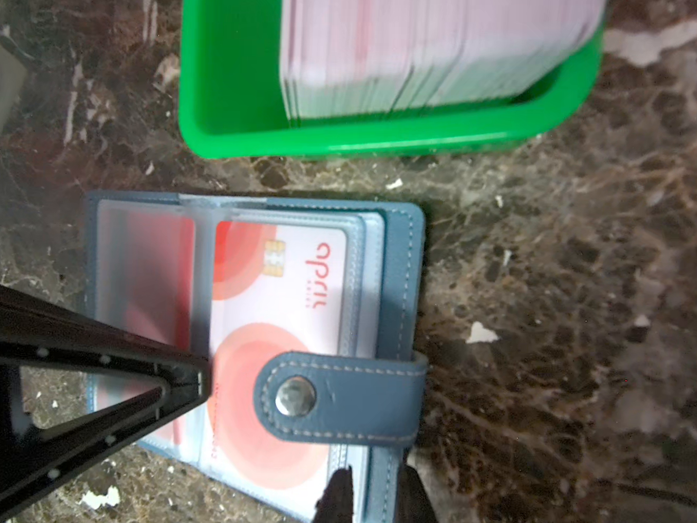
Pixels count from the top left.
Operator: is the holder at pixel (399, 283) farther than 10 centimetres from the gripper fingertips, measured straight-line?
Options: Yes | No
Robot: No
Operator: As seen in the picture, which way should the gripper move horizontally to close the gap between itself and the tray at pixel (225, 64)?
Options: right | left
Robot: left
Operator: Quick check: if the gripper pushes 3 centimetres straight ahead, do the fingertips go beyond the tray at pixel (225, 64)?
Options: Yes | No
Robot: No
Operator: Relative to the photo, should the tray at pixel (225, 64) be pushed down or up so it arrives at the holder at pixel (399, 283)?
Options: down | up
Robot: down
